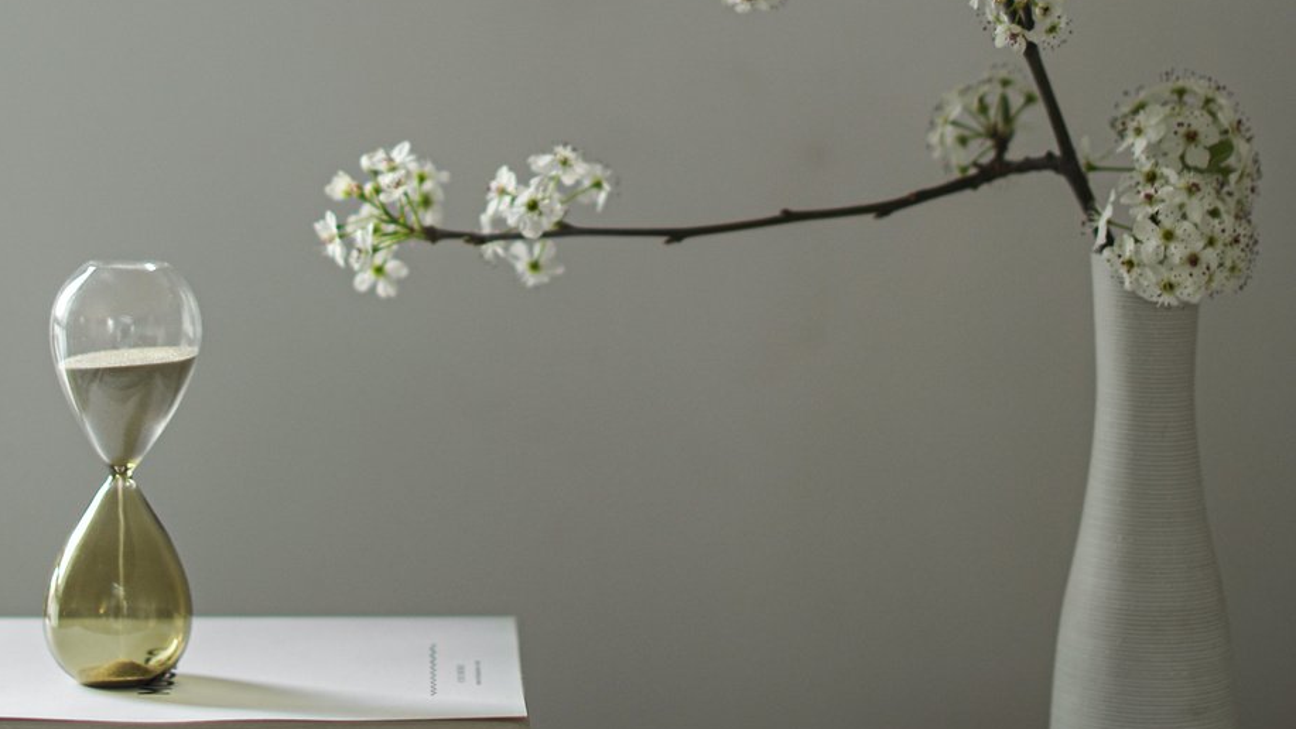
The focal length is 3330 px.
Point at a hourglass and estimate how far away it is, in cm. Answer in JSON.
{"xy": [119, 421], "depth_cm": 117.6}
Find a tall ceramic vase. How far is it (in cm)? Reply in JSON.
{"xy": [1142, 608], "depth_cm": 119.8}
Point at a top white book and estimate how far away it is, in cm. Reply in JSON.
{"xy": [184, 712], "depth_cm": 113.9}
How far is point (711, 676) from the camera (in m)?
1.410
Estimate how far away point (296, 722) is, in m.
1.129
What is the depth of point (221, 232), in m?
1.406
